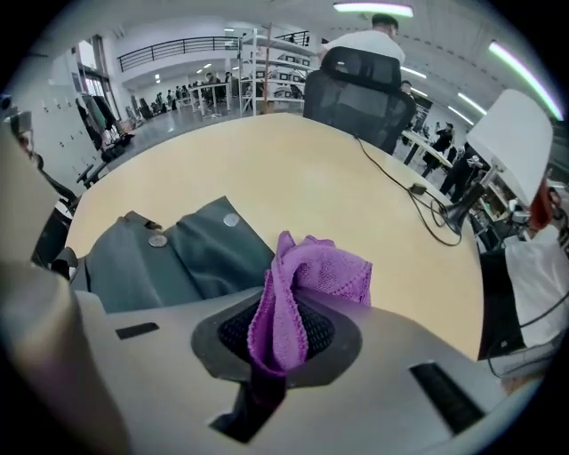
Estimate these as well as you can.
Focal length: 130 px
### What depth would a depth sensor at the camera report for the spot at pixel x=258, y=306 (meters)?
0.083 meters

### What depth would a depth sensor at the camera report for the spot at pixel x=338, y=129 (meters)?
0.527 meters

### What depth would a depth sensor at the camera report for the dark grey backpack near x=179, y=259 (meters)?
0.117 meters

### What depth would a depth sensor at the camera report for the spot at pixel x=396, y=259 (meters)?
0.149 meters

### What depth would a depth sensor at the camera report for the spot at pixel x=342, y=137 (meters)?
0.428 meters

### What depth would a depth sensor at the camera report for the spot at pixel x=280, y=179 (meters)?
0.224 meters

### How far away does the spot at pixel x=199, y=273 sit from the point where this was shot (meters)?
0.115 meters

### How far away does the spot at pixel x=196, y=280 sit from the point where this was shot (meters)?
0.110 meters

